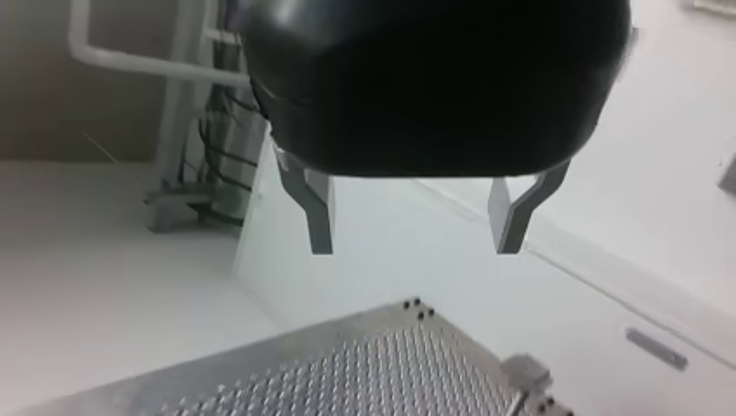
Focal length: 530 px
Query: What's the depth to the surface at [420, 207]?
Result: 1.42 m
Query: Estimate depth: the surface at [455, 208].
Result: 1.35 m
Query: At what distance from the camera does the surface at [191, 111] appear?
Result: 2.08 m
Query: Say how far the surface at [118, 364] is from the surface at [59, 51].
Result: 1.55 m
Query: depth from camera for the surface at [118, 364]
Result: 1.48 m
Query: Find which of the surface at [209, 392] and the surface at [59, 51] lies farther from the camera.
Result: the surface at [59, 51]
